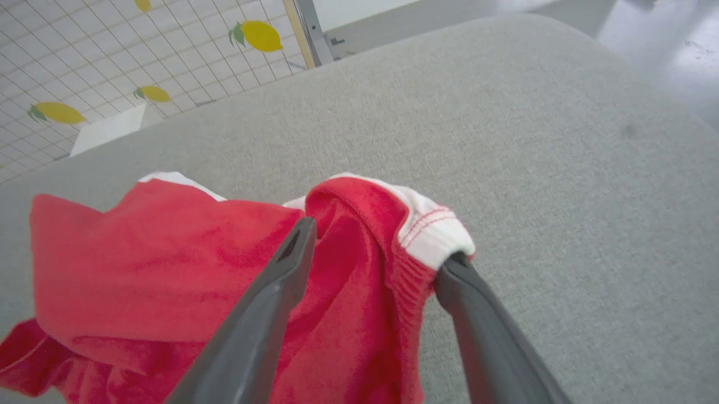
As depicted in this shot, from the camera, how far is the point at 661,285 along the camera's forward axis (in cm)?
14.4

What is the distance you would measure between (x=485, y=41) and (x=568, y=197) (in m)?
0.197

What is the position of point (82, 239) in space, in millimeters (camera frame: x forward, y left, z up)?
(160, 165, -23)

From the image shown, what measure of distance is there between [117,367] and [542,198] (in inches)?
10.20

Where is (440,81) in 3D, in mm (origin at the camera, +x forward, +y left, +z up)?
(257, -75, 110)

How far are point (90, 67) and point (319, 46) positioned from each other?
60.3cm

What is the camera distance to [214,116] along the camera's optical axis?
297 mm

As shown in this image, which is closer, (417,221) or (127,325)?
(417,221)

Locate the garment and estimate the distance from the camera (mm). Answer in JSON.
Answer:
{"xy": [169, 269], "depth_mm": 152}

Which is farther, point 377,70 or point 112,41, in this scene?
point 112,41

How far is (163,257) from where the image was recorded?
155mm

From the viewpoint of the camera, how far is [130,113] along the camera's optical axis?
74.8 cm

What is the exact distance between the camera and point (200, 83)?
2.466 feet

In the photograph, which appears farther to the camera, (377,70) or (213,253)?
(377,70)

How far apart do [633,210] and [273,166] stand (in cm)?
25.2

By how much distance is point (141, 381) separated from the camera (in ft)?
0.446

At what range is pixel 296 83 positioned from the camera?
0.302 metres

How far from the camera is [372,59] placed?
30.0 cm
